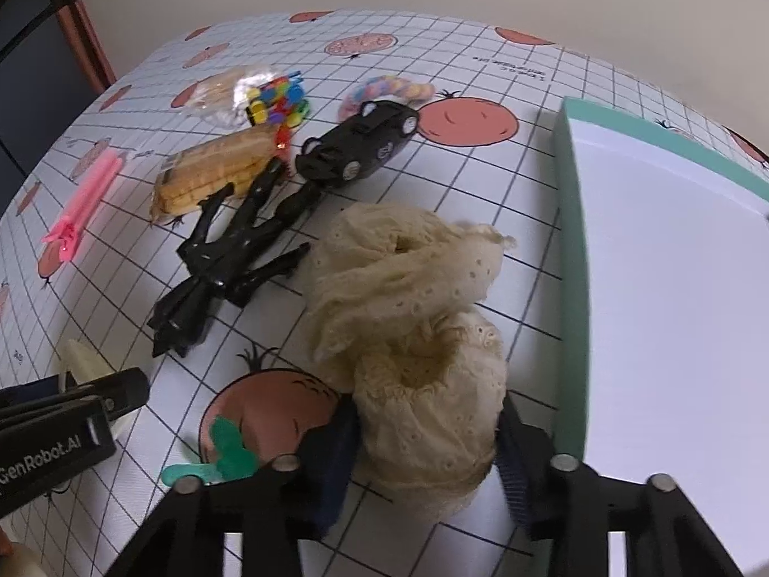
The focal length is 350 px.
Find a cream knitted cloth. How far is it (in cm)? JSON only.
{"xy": [394, 280], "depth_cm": 10.4}
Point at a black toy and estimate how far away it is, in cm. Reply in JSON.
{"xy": [369, 138], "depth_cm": 16.2}
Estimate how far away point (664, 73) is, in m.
0.253
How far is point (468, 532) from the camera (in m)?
0.109
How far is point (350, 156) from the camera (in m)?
0.155
